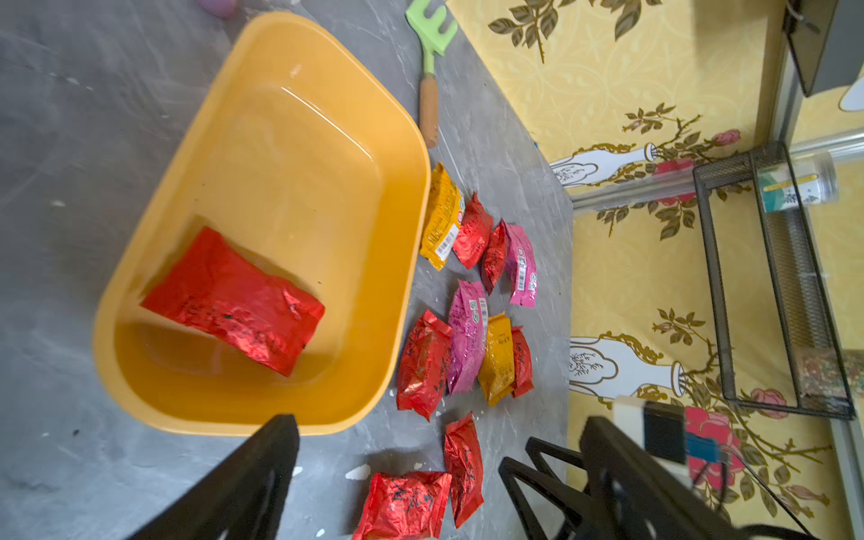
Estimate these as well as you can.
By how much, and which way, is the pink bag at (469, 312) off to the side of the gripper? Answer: 4.4 cm right.
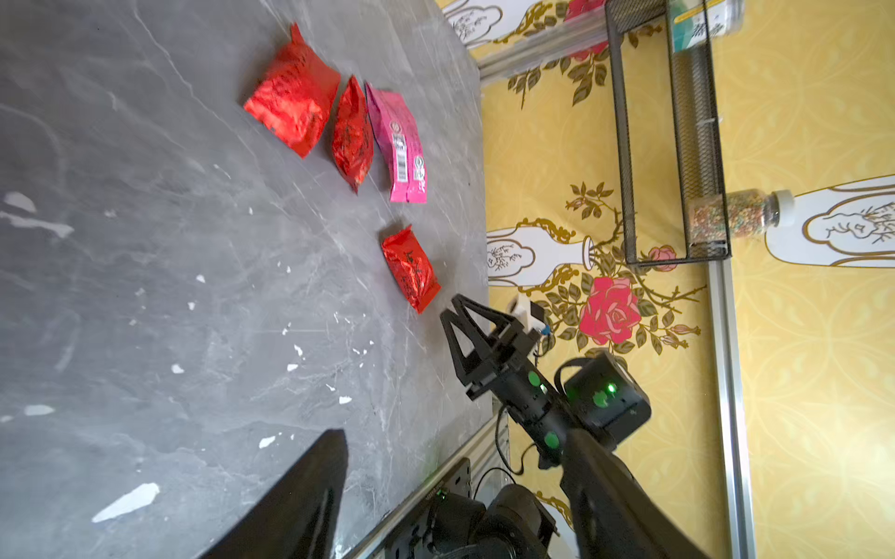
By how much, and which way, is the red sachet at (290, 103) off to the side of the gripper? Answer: 13.0 cm left.
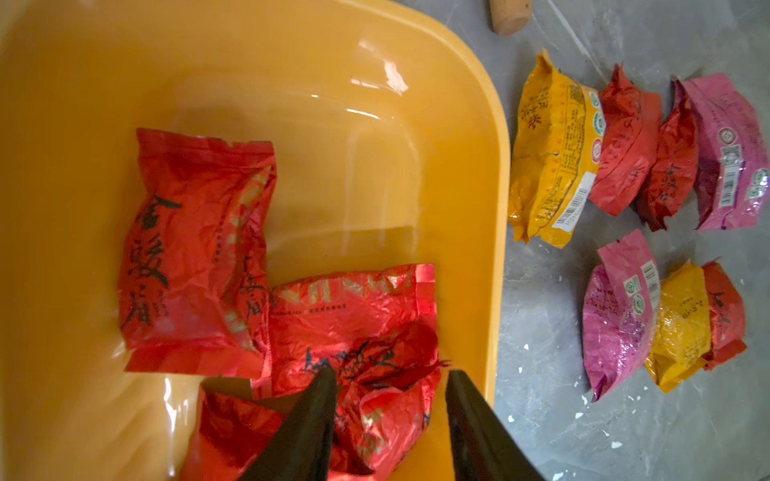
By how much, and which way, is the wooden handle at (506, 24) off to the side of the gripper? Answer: 7.7 cm right.
